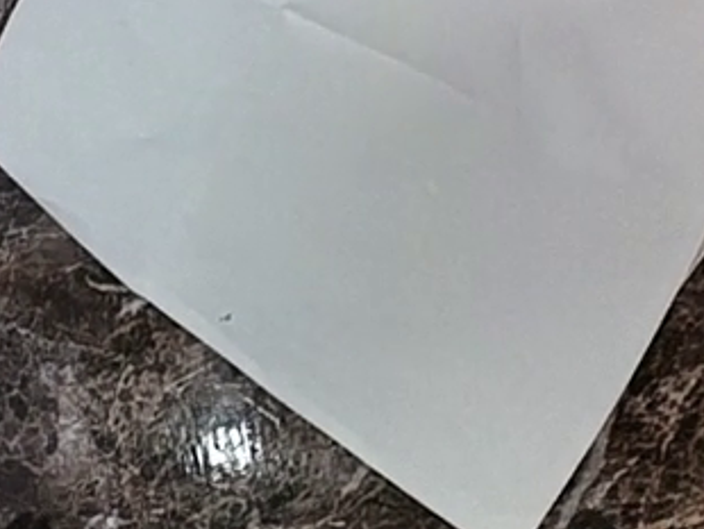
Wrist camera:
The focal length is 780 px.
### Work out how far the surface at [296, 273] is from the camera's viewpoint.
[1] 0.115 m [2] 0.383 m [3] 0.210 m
3

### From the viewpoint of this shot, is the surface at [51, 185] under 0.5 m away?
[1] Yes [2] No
1

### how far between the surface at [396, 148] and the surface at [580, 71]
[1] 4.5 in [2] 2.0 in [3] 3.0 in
2

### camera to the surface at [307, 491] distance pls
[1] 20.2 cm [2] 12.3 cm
1

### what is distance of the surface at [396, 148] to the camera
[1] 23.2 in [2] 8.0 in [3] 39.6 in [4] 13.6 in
2

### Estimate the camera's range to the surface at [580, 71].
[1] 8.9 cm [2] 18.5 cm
2

